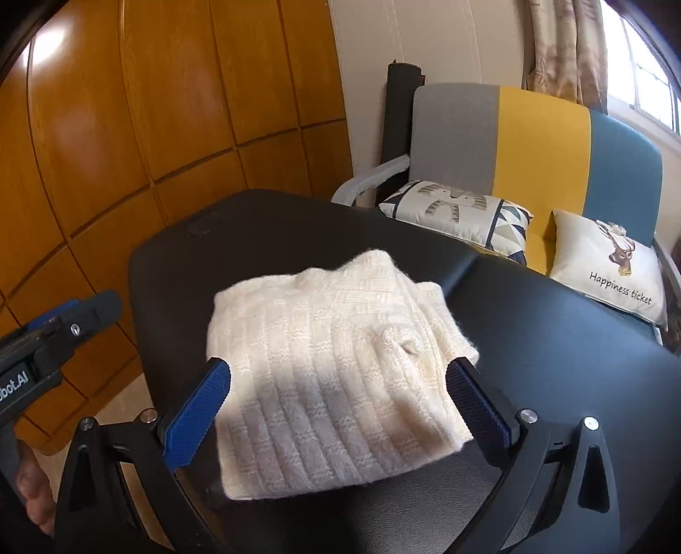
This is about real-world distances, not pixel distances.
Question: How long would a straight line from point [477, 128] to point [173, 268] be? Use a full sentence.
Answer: The vector from point [477, 128] to point [173, 268] has a length of 45.7 in.

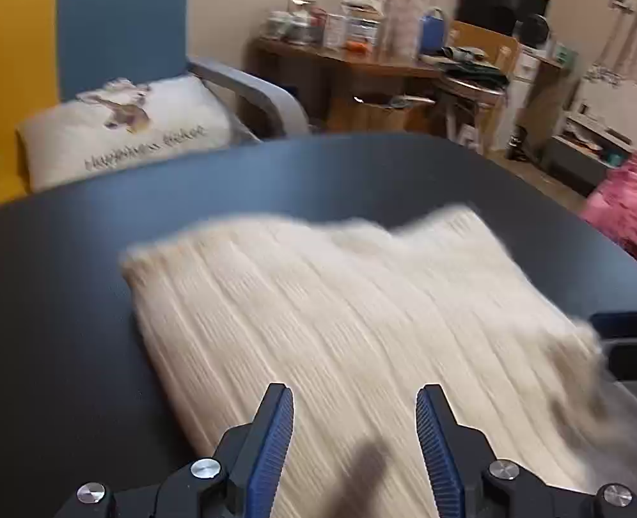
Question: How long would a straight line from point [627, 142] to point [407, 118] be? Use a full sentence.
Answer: The vector from point [627, 142] to point [407, 118] has a length of 76.1 in.

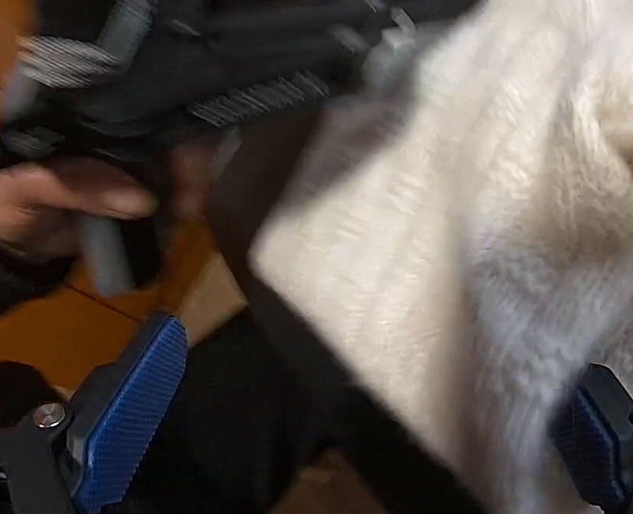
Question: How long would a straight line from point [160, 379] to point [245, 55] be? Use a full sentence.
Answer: The vector from point [160, 379] to point [245, 55] has a length of 4.5 in.

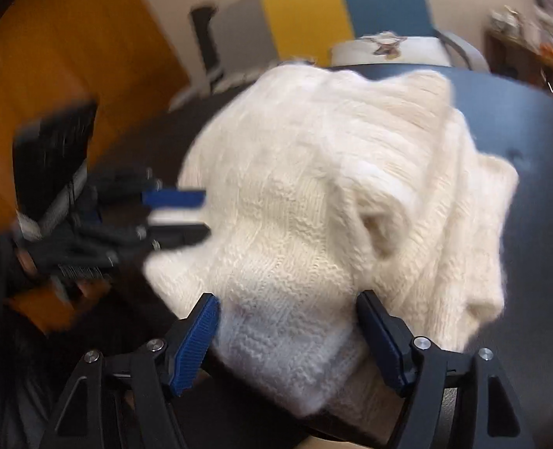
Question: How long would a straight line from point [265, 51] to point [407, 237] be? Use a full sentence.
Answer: The vector from point [265, 51] to point [407, 237] has a length of 52.6 in.

